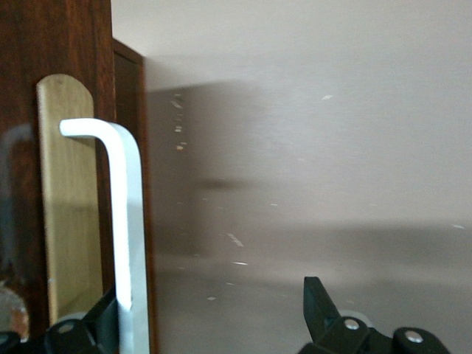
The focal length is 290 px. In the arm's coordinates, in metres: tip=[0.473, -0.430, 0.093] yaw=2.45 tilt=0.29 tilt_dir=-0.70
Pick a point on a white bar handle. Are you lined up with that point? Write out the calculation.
White bar handle: pixel (120, 144)
Going straight down, the gripper lands at: (258, 238)
Offset right in the image ≈ -0.022 m
Offset up in the image ≈ 0.082 m
Image right, in the arm's axes = (cos(yaw), sin(yaw)) = (cos(2.45), sin(2.45)) = (-0.770, 0.638)
Image up, in the arm's axes = (-sin(yaw), cos(yaw)) = (-0.638, -0.770)
Move = offset right * image right + offset up * image up = -0.022 * (-0.770, 0.638) + 0.082 * (-0.638, -0.770) = (-0.035, -0.077) m
New position = tip + move = (0.473, -0.430) + (-0.035, -0.077) = (0.438, -0.507) m
Distance to move = sqrt((-0.035)^2 + (-0.077)^2) = 0.085 m
Lined up (within 0.02 m)? 0.085 >= 0.02, so no
